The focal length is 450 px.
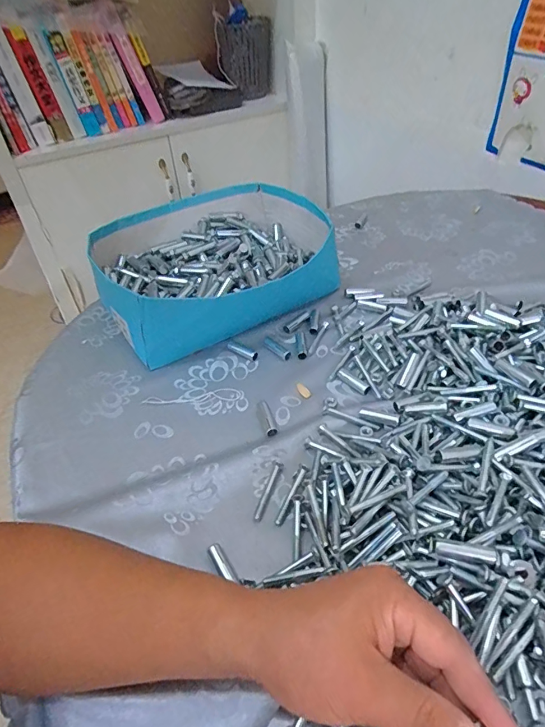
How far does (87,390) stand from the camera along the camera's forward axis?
0.50 meters

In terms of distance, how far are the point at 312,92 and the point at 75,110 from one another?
60.8 centimetres

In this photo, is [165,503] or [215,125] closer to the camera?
[165,503]

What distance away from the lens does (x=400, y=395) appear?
0.46 metres

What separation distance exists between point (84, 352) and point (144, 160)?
771 millimetres

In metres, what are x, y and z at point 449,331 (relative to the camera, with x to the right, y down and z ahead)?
(0.201, -0.036, 0.505)

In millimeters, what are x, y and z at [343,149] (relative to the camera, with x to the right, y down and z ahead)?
(203, -613, 1280)

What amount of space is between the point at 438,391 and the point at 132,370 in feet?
1.10

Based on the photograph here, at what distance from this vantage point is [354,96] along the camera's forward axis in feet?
3.91

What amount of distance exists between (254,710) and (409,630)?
0.414 ft

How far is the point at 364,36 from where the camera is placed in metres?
1.08

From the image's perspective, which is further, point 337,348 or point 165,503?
point 337,348

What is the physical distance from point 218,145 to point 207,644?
123.0 cm

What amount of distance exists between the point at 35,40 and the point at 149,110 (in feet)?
1.05

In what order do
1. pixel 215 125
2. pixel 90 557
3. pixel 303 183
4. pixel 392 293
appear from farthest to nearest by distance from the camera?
pixel 303 183, pixel 215 125, pixel 392 293, pixel 90 557

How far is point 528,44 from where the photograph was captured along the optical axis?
27.56 inches

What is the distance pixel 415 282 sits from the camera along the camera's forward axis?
61.1 centimetres

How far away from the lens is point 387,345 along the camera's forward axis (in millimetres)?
510

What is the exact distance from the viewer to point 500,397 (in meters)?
0.43

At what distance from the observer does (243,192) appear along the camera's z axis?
67.2 centimetres

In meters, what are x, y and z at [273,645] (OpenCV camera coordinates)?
(0.001, 0.144, 0.229)

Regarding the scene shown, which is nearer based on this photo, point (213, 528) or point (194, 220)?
point (213, 528)

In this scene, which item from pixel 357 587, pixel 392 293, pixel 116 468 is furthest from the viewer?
pixel 392 293
